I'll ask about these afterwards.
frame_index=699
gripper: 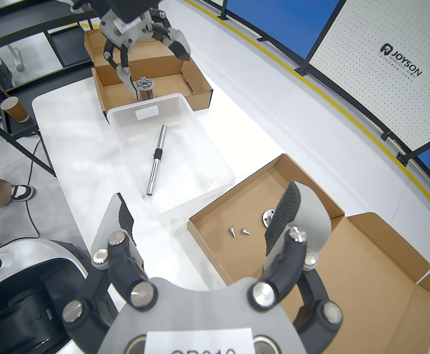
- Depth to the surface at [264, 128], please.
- 1406 mm
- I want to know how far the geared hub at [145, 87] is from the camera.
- 452 mm
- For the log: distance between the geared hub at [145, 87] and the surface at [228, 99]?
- 287 mm
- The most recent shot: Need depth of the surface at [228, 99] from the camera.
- 588 mm
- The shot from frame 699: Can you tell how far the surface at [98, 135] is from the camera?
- 448 mm
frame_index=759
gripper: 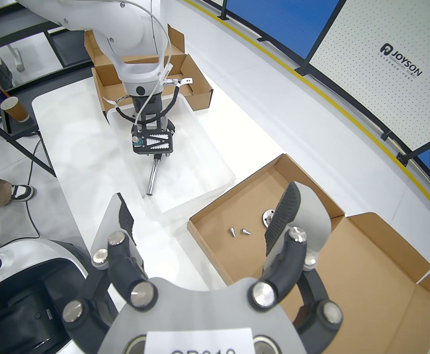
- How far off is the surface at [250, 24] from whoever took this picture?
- 1944 mm
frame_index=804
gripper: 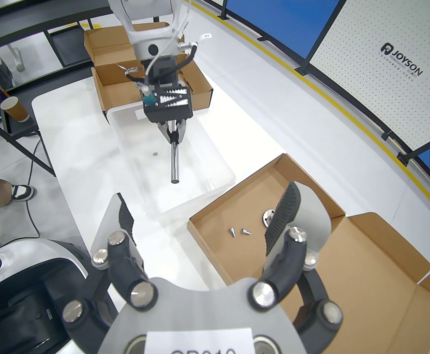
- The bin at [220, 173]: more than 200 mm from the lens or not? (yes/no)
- yes
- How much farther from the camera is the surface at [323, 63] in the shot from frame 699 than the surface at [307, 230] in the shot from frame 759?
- 1549 mm
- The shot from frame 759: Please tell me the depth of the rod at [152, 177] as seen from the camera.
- 406 mm
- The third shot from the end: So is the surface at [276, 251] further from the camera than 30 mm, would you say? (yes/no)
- yes
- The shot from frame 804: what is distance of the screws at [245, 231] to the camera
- 373 mm
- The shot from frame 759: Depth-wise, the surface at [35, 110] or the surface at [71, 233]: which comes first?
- the surface at [35, 110]
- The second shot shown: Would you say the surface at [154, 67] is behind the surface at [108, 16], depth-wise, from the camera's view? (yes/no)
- yes
